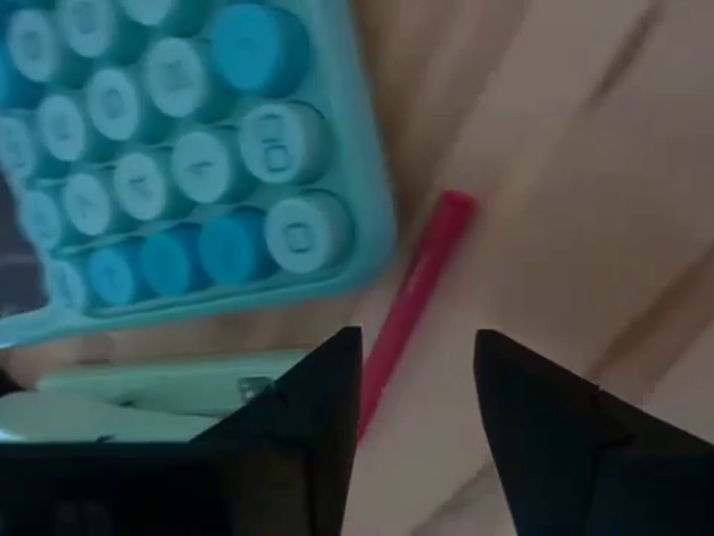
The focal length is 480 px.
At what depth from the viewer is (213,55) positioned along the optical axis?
0.10 meters

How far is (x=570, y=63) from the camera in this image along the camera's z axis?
3.81 inches

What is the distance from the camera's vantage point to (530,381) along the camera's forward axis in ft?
0.25

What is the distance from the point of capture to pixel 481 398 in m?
0.10

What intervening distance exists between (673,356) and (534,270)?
36 mm

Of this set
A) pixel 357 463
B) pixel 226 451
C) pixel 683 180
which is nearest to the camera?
pixel 226 451

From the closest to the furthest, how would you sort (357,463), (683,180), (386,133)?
(683,180) → (386,133) → (357,463)

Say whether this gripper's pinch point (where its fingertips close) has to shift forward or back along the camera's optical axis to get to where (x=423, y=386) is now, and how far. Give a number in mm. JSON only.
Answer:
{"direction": "forward", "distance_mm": 21}

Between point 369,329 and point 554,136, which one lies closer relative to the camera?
point 554,136

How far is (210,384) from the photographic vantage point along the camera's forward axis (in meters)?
0.14

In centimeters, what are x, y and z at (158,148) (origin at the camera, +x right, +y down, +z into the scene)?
(-4.5, -2.7, 11.2)

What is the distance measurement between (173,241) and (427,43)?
73mm

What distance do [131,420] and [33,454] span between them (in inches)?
4.53

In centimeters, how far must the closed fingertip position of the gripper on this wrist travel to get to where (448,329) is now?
1.6

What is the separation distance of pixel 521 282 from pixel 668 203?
0.114ft

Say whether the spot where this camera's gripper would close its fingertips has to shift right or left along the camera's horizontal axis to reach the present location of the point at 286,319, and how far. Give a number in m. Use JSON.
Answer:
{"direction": "left", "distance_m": 0.036}

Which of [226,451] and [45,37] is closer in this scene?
[226,451]

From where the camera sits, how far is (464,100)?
107mm

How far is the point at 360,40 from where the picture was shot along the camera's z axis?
11.2 cm

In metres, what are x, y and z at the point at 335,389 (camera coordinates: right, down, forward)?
(-0.003, 0.019, 0.075)

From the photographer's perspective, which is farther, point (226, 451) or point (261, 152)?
point (261, 152)

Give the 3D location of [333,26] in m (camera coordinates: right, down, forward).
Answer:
(-0.004, -0.047, 0.095)

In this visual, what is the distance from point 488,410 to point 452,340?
29 mm

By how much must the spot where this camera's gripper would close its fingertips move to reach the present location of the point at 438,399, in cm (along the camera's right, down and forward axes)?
(0.6, 1.5, 2.0)

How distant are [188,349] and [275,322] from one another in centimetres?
3.4

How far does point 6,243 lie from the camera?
139 mm

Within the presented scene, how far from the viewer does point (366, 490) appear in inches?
5.74
